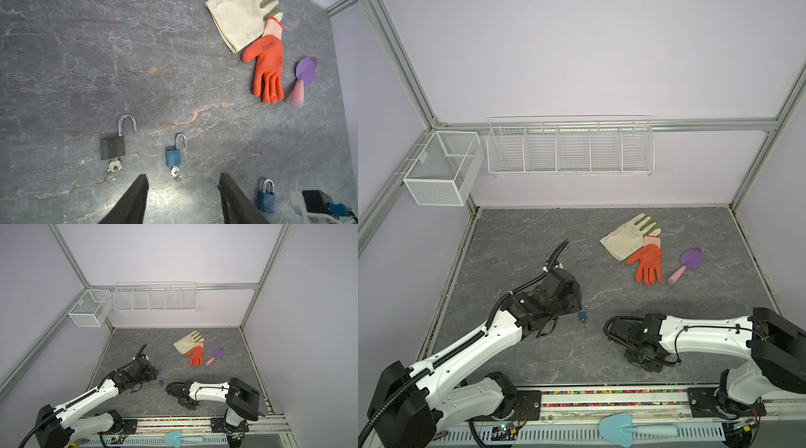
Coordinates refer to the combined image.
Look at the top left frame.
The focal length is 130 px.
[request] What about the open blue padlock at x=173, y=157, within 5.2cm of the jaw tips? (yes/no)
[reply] No
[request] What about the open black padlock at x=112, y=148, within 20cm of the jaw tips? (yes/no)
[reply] Yes
